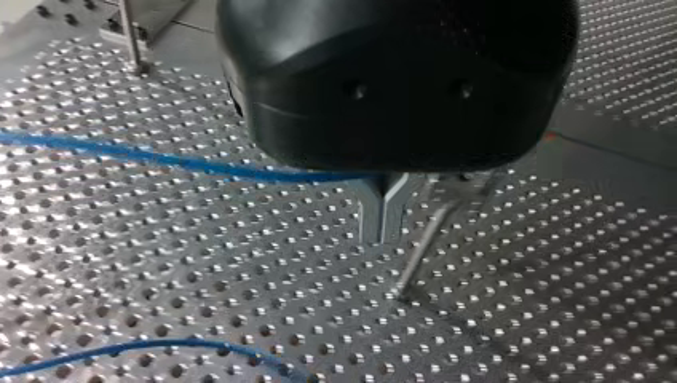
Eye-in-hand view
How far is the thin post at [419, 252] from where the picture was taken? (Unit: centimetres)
31.0
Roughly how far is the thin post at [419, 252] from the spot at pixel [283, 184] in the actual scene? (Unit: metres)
0.134
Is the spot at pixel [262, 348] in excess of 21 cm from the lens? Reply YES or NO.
YES
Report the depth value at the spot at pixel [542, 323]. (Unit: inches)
13.8
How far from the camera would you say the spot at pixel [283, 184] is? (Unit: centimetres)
39.0
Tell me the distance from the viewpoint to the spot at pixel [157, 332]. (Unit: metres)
0.306
